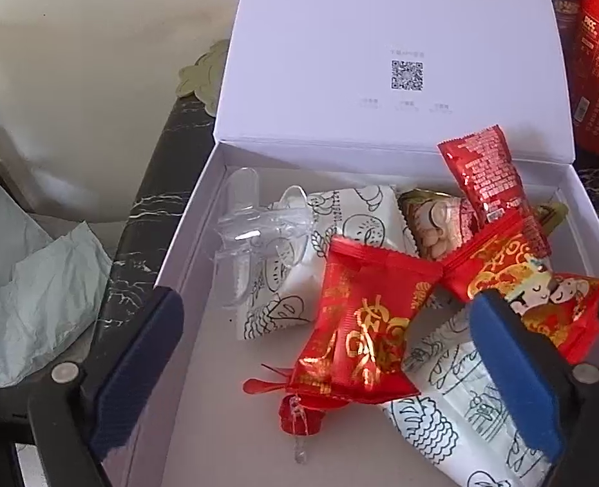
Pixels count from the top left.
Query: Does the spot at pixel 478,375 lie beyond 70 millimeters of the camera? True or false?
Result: True.
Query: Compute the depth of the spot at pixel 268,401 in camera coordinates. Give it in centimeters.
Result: 18.9 centimeters.
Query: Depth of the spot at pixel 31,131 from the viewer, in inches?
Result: 21.4 inches.
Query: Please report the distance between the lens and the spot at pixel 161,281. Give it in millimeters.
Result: 172 millimeters.
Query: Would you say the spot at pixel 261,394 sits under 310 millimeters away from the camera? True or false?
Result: True.
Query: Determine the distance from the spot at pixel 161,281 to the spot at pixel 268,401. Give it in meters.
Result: 0.079 meters.
